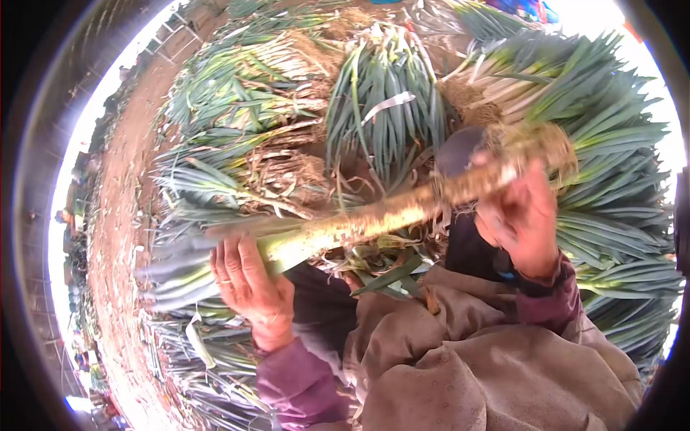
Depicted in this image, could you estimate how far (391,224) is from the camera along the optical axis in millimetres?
184

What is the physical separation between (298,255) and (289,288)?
2.51 inches

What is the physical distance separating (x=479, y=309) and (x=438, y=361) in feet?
0.390

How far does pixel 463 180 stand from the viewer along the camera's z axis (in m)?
0.164

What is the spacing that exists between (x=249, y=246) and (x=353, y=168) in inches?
26.51

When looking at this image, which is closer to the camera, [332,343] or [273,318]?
[273,318]

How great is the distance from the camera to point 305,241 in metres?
0.200

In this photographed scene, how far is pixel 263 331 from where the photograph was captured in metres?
0.238

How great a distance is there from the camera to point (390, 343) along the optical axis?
1.022 feet

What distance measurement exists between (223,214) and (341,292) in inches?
25.55

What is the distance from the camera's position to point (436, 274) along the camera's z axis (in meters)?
0.423

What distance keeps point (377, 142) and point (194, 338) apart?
1083mm

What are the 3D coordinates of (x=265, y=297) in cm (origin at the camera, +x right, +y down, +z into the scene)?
(-9.1, 7.6, 20.3)

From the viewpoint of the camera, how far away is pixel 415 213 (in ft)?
0.584

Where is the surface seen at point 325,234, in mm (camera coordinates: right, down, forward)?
(-27, 10, 196)

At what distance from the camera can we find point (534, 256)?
6.85 inches

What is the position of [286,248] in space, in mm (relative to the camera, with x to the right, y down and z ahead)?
(-67, 25, 206)

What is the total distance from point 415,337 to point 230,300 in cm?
26.5

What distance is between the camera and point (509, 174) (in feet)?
0.504
